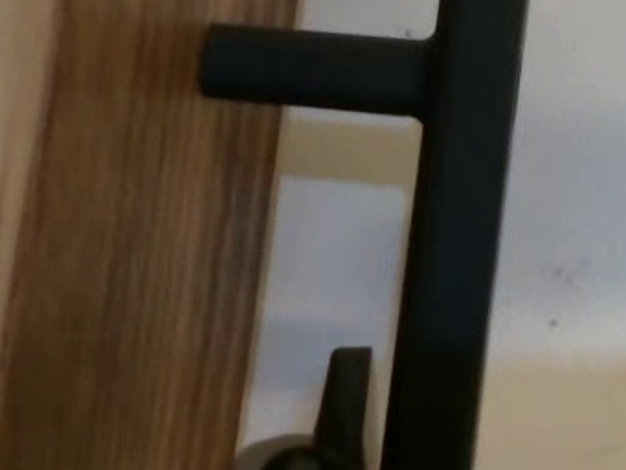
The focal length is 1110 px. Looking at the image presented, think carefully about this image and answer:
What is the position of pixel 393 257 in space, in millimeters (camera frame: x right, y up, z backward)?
(18, -5, -252)

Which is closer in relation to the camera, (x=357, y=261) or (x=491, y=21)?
(x=491, y=21)

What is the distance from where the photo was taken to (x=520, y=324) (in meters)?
0.243

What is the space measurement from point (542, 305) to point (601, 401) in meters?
0.024

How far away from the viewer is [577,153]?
0.243 m

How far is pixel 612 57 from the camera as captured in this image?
0.796 ft

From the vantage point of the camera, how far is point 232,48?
0.639ft

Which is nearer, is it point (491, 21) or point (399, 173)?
point (491, 21)

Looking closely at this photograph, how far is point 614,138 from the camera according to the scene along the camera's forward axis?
241mm

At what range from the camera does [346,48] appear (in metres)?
0.188

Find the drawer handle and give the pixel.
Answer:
(456,204)

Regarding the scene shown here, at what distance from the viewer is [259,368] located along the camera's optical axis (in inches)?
10.15

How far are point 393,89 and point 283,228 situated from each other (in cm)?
8.0

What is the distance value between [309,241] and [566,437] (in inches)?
2.84

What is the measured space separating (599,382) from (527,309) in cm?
2.2

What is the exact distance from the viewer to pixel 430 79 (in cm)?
18.2

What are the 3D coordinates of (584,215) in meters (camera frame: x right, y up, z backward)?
(0.060, 0.004, -0.241)
